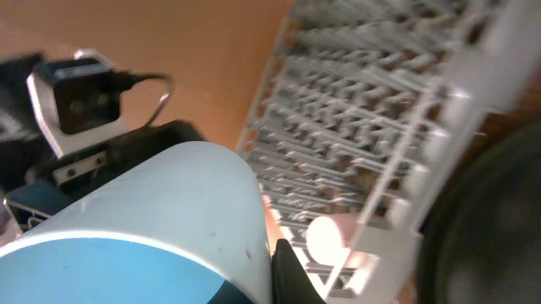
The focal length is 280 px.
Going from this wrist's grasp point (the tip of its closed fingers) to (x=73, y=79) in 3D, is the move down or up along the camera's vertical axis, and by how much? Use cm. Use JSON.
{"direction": "up", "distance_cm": 8.0}

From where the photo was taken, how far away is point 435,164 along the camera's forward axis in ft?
0.908

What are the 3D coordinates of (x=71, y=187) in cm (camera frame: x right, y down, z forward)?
(-14.1, 2.6, 19.5)

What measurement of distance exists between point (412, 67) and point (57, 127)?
0.416 m

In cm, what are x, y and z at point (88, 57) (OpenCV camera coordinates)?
(-12.6, -6.6, 19.1)

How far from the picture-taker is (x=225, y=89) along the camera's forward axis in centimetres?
85.9

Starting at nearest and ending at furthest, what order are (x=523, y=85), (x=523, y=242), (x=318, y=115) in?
(x=523, y=242), (x=523, y=85), (x=318, y=115)

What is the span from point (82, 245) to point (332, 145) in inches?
18.25

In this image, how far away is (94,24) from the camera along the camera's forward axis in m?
0.701

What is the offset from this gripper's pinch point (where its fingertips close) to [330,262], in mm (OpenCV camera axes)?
(71, 92, 218)

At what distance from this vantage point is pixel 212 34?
790 mm

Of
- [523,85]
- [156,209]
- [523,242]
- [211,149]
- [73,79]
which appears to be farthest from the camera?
[523,85]

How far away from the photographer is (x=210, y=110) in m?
0.871

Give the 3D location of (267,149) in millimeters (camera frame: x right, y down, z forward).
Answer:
(-2, -3, 668)

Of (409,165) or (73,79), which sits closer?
(73,79)

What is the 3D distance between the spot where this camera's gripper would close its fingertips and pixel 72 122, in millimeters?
169

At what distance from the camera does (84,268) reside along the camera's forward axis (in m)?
0.080

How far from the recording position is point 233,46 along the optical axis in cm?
81.9

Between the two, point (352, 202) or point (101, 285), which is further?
point (352, 202)

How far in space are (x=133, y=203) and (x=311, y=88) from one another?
23.07 inches

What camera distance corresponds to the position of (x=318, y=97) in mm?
581

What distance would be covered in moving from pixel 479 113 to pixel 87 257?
0.330 metres

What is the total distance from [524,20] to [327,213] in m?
0.351

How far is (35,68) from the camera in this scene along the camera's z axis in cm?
17.4

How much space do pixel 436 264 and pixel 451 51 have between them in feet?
0.725

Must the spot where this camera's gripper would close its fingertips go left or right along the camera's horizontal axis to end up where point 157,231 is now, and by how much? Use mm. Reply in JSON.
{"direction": "left", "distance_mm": 23}

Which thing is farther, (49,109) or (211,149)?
(49,109)
